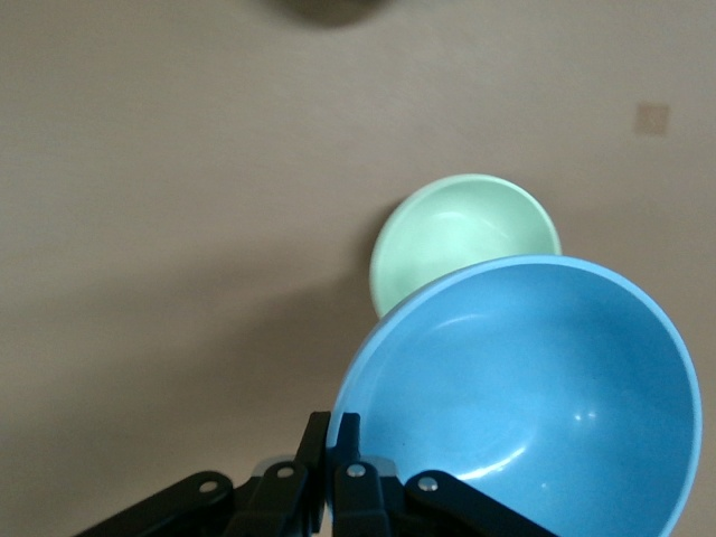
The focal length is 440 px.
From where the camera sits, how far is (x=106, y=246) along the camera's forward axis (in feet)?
1.02

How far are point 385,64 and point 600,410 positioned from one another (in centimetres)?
26.1

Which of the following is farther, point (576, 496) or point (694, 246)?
point (694, 246)

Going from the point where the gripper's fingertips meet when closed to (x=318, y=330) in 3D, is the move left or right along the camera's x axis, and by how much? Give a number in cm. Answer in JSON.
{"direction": "left", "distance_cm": 2.4}

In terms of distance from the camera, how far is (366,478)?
114mm

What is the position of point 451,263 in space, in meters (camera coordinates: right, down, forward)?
(0.069, -0.008, 0.334)

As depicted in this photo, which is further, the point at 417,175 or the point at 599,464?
the point at 417,175

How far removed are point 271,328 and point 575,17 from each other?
0.33 m

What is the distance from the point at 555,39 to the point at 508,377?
0.916ft

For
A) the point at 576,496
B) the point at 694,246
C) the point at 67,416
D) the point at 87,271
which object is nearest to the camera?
the point at 576,496

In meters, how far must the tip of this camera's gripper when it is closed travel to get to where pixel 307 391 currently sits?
0.20

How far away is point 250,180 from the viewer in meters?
0.32

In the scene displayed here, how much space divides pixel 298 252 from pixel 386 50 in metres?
0.16

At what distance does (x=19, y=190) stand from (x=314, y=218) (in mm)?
203

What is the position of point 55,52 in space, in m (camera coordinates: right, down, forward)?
(-0.199, -0.144, 0.280)

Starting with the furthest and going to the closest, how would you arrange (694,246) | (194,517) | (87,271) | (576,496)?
(694,246), (87,271), (576,496), (194,517)

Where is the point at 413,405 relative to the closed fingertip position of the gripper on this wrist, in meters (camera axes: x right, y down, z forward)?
(0.031, -0.010, 0.008)

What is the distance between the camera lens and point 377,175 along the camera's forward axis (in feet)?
1.08

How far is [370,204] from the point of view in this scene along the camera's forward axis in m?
0.33

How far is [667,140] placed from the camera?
0.36 metres

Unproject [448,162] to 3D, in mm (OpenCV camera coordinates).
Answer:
(67, -85, 334)

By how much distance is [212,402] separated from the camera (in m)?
0.35

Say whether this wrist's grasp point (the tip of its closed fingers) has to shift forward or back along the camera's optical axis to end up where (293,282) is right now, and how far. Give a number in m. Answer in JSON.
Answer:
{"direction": "forward", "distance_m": 0.173}

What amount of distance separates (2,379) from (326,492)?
0.32m

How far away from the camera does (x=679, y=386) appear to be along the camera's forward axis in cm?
15.3

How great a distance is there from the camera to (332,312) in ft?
1.14

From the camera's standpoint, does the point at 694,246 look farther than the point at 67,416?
Yes
